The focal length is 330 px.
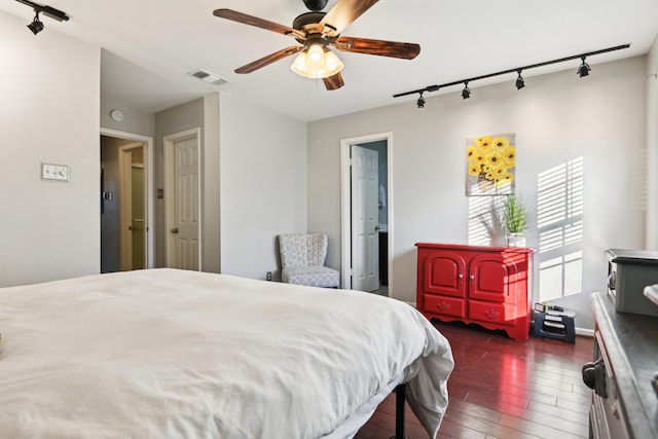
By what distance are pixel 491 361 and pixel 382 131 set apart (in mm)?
2780

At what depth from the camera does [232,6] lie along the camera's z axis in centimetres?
215

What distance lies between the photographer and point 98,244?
8.62ft

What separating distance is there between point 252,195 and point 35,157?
2.06 m

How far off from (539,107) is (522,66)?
0.48 meters

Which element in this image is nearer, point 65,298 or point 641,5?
point 65,298

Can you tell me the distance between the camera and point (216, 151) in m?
3.67

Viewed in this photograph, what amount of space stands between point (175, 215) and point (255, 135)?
1.50 meters

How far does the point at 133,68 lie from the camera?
3080 mm

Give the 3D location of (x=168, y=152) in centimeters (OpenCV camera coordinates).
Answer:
(-210, -87, 429)

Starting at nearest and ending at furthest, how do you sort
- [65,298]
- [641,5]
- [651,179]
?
[65,298], [641,5], [651,179]

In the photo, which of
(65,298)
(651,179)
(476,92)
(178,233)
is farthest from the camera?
(178,233)

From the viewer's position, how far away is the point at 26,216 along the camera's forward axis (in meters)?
2.26

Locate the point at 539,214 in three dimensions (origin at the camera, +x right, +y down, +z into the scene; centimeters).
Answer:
(204, -5, 319)

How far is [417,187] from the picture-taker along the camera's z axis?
12.7 ft

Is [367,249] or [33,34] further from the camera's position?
[367,249]

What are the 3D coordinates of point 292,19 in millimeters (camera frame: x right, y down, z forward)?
(-255, -1402, 2295)

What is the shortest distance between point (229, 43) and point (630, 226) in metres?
3.70

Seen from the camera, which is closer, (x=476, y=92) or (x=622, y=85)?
(x=622, y=85)

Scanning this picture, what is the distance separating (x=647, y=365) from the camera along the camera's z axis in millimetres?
627

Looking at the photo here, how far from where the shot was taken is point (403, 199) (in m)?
3.98

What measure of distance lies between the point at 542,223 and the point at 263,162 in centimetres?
315

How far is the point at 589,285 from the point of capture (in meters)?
2.97
